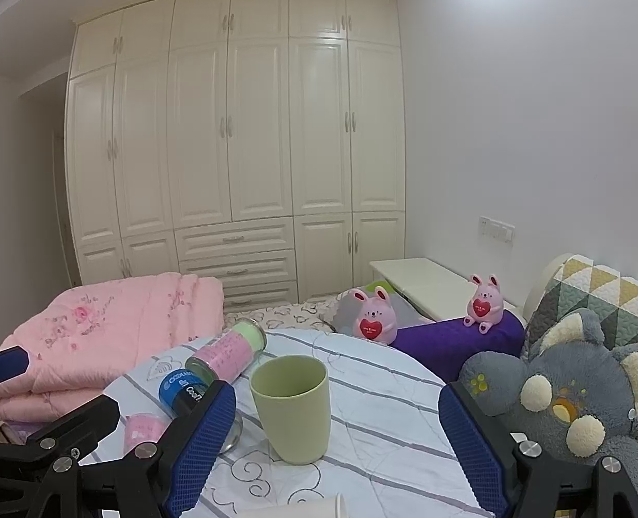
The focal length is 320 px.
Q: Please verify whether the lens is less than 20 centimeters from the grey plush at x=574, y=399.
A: No
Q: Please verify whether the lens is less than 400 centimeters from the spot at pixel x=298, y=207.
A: Yes
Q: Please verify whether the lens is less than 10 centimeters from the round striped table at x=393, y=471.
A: No
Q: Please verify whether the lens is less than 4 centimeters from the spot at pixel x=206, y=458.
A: No
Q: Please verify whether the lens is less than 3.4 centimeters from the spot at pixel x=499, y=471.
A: No
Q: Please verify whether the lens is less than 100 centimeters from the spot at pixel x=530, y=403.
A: Yes
